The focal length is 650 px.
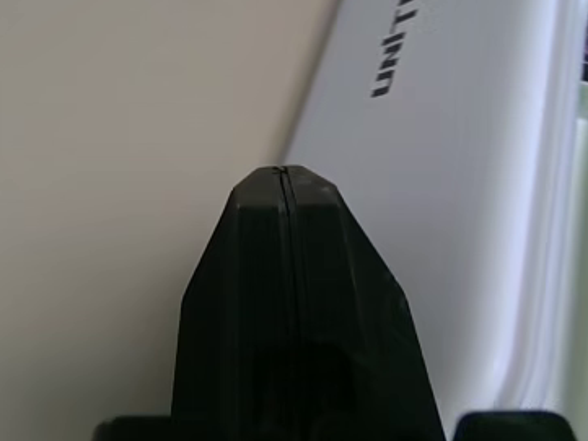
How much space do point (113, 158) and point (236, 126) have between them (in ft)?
0.13

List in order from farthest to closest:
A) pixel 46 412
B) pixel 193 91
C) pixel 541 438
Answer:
1. pixel 193 91
2. pixel 46 412
3. pixel 541 438

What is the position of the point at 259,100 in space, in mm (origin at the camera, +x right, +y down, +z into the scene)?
(-11, -40, 211)

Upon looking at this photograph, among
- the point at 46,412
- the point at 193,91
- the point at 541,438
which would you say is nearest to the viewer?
the point at 541,438

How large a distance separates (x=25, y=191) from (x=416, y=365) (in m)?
0.15

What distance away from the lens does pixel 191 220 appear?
192 mm

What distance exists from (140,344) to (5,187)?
6.5 centimetres

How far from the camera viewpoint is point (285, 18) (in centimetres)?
22.6

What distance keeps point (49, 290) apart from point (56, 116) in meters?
0.06

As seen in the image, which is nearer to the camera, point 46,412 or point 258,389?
point 258,389

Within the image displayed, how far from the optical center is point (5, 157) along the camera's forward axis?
0.636 feet

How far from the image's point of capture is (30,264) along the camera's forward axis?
0.18 m

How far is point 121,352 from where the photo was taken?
0.573 ft

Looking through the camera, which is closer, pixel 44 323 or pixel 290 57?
pixel 44 323

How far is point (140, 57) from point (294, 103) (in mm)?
54

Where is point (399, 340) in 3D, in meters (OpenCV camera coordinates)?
(0.012, 0.014, 0.079)

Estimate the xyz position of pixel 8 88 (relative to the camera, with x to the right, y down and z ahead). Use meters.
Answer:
(-0.095, -0.044, 0.204)

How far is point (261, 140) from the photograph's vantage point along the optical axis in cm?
20.6

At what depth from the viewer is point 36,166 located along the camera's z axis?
0.633 ft

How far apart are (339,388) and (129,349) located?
0.12 meters

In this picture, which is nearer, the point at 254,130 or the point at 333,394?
the point at 333,394

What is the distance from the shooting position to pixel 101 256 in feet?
0.60

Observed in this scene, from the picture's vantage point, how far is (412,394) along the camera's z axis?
72 millimetres
